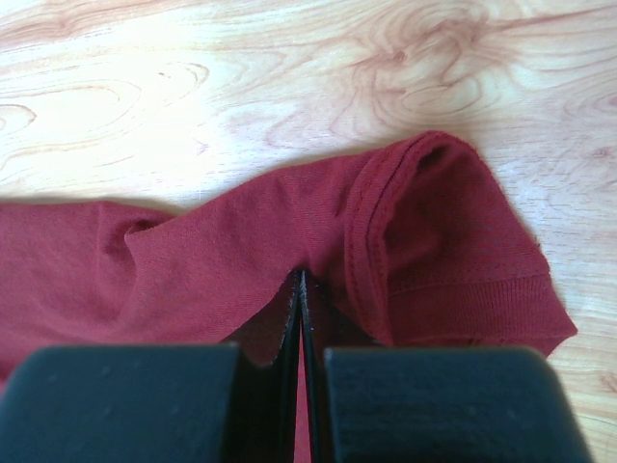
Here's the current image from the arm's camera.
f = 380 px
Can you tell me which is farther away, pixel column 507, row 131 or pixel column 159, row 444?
pixel column 507, row 131
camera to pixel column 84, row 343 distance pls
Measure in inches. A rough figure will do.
8in
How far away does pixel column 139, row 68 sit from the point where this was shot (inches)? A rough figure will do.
6in
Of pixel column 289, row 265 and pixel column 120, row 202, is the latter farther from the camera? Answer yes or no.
yes
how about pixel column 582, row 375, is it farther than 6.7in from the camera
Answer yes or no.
no
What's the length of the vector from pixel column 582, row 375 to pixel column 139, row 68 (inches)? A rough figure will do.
8in
